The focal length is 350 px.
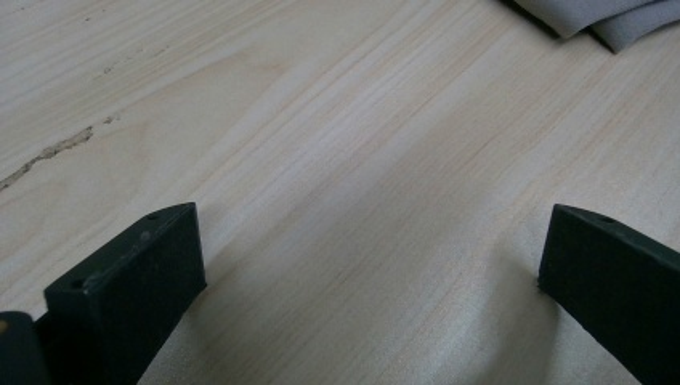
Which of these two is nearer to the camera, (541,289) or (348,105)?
(541,289)

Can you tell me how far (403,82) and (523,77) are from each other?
0.046 m

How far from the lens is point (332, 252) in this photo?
0.101 metres

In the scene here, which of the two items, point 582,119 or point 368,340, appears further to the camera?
point 582,119

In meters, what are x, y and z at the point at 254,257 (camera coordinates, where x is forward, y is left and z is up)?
(0.100, 0.025, -0.019)

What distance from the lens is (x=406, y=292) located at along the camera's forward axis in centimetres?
9.5

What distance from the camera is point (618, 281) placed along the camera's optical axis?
0.065 m

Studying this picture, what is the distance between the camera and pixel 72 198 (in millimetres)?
108

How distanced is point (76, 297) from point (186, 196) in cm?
6.1

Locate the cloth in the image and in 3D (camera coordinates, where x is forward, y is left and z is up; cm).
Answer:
[595, 18], at (13.3, -9.9, 6.7)

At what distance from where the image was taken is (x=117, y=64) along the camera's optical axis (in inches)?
5.27

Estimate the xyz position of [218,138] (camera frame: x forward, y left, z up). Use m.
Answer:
(0.118, 0.041, 0.018)

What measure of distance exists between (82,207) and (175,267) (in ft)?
0.190

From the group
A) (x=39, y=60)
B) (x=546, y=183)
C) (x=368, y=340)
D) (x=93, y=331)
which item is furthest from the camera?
(x=39, y=60)

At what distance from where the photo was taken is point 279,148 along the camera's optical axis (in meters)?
0.116

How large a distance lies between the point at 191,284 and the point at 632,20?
0.184m

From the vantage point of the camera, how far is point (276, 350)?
0.089 m

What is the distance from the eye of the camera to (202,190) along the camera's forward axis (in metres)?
0.109
